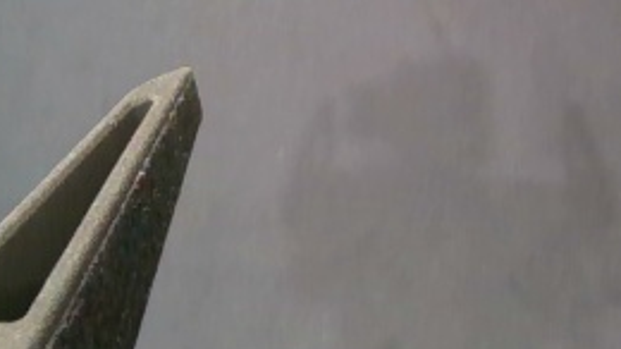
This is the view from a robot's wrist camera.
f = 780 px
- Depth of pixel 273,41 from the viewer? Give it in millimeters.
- 352 millimeters.
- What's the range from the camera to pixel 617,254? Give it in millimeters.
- 289 millimeters.
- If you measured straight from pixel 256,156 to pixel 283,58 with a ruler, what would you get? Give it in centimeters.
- 4.6 centimeters.
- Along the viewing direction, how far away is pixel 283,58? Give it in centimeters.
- 34.9 centimeters.
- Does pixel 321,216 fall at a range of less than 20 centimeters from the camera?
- Nope.
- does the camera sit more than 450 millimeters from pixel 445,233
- Nope.
